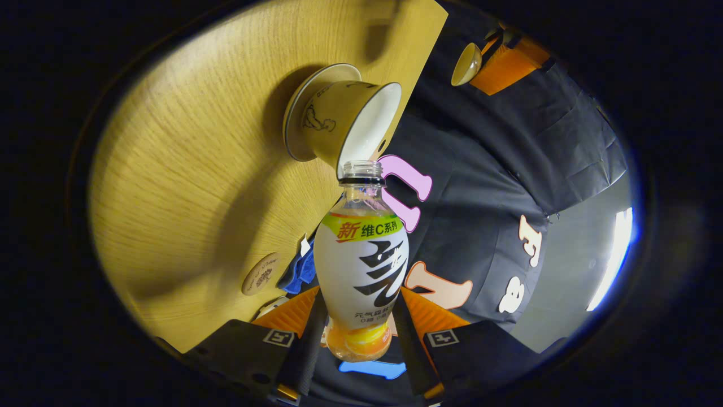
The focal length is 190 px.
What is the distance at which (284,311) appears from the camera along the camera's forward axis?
3.54 inches

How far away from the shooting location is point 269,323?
75 millimetres

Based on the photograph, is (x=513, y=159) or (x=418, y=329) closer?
(x=418, y=329)

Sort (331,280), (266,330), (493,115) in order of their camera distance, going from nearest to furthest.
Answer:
(266,330), (331,280), (493,115)

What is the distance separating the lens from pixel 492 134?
0.62 metres

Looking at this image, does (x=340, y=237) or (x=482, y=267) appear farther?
(x=482, y=267)

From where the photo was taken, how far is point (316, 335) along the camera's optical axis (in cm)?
8.0

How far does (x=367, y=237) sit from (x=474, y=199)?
0.85 m

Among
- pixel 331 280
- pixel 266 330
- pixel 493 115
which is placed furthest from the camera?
pixel 493 115

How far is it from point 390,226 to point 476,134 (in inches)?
34.22

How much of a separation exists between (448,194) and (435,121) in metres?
0.40

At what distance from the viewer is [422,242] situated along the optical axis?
67.2 centimetres

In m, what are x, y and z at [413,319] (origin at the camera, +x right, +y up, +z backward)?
(0.031, -0.076, -0.086)

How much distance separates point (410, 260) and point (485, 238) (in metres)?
0.40

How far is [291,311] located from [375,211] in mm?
90

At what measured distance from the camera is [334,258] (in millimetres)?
93

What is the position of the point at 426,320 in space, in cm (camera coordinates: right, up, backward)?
(3.8, -7.6, -8.3)

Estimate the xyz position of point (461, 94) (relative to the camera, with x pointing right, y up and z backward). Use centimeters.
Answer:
(46.7, 61.1, -59.9)

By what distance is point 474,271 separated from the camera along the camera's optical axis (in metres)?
0.63

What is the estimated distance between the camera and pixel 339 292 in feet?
0.31

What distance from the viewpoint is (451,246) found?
655mm

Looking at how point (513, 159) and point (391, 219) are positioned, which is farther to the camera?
point (513, 159)

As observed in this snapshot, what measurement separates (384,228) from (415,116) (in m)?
0.79
